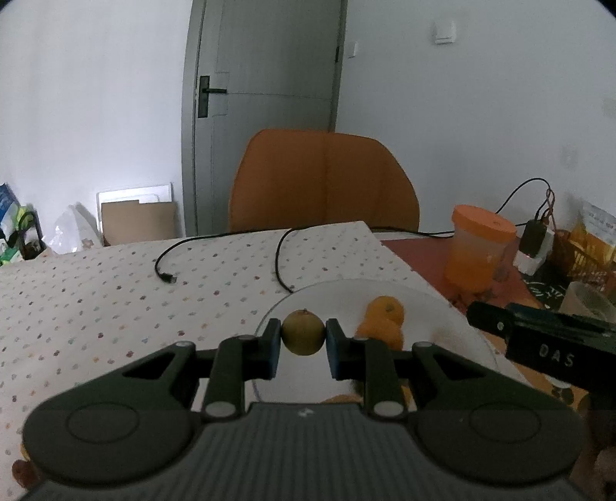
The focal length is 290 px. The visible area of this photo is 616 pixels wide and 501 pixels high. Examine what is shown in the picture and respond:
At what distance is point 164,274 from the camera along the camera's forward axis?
0.319 metres

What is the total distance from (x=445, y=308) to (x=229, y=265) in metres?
0.263

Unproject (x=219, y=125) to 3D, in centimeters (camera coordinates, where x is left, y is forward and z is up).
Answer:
(46.5, 135.2, 70.2)

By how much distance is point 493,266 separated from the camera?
34.1 cm

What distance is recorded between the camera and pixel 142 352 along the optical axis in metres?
0.218

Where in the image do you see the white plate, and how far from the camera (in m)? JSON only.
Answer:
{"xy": [442, 308], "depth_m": 0.262}

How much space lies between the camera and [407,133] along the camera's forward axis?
1046mm

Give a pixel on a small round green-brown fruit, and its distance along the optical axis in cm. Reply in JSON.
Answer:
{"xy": [302, 332], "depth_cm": 14.0}

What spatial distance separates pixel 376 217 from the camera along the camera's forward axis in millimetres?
700

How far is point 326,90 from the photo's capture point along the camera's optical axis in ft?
4.774

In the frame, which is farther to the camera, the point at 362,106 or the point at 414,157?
the point at 362,106

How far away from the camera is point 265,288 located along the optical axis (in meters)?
0.328

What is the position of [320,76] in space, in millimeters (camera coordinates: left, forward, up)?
(-75, 1401, 1038)

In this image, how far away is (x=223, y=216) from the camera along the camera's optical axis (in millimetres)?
1596

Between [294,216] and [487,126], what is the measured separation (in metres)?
0.669

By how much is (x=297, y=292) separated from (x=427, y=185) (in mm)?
929

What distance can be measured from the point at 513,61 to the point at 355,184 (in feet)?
2.127

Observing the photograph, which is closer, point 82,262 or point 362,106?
point 82,262

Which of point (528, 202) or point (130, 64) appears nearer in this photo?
point (528, 202)
